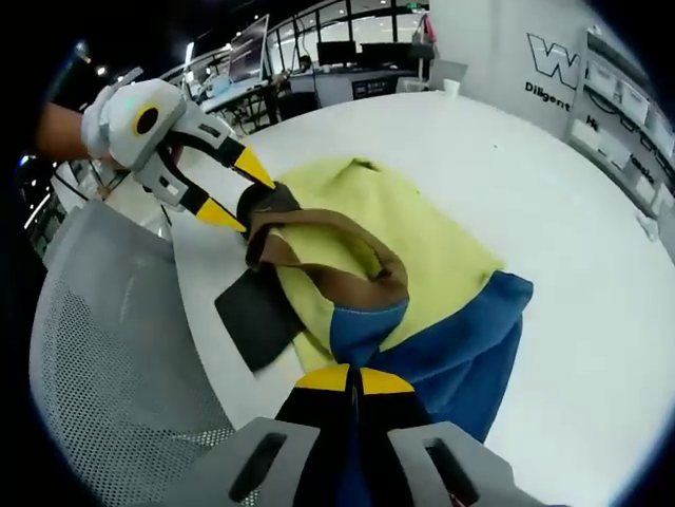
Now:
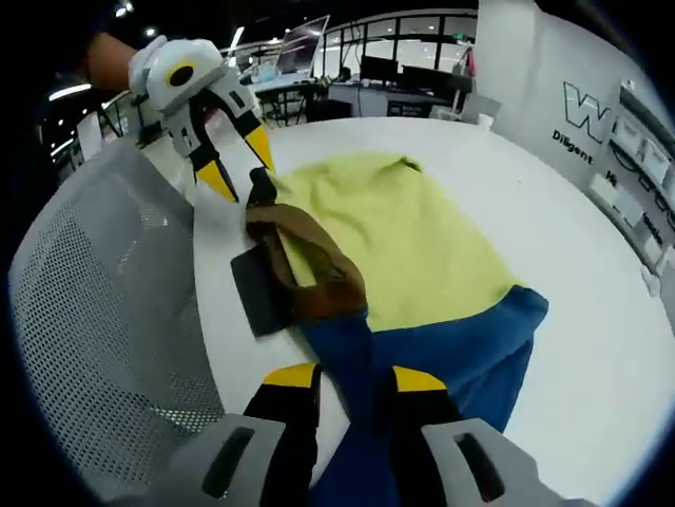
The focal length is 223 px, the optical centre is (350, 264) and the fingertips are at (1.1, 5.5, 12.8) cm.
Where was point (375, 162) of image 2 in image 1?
[328, 169]
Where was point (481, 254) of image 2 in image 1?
[457, 242]
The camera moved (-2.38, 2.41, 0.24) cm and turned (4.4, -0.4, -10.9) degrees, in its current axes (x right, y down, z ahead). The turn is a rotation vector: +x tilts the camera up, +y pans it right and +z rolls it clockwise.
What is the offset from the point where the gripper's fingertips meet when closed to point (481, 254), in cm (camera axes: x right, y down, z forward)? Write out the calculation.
Match in image 1: (457, 242)
Lens distortion: large, but it has little effect on this depth
Corrected for the turn = (457, 242) rotated by (-4.4, 0.4, 10.9) degrees = (459, 280)
Shift in y = 280 - 254 = 26 px
Pixels from centre = 280 - 264 = 16 px
Depth = (focal length * move down - pixels from centre * move ahead) / shift = (223 * 2.41 - 16 * 0.24) / 26 = (537.43 - 3.84) / 26 = 533.59 / 26 = 20.5 cm
Right of the camera: about 13.7 cm
Down from the camera: about -1.1 cm
From the fingertips = (right, down, depth) - fingertips = (13.7, -1.1, 20.5) - (1.1, 5.5, 12.8) = (12.6, -6.6, 7.7) cm
Is that point where the fingertips would close? no
